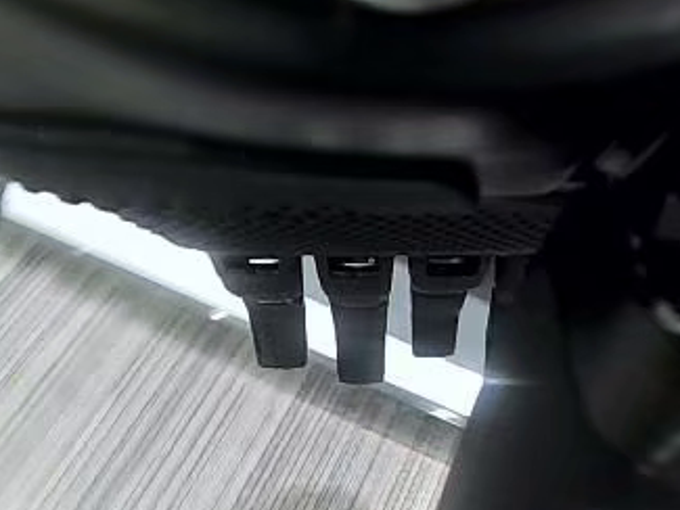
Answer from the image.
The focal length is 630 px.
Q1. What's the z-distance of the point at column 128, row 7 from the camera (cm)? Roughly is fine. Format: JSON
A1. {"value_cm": 6}

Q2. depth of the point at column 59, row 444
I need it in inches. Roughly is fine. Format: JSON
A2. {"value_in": 25}

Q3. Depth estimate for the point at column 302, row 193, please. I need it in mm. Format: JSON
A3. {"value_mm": 68}

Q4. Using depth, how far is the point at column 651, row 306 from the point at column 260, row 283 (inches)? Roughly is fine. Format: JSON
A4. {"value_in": 3}

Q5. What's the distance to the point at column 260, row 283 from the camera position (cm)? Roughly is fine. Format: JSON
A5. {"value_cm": 12}

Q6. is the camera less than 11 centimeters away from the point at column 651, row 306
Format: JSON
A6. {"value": true}

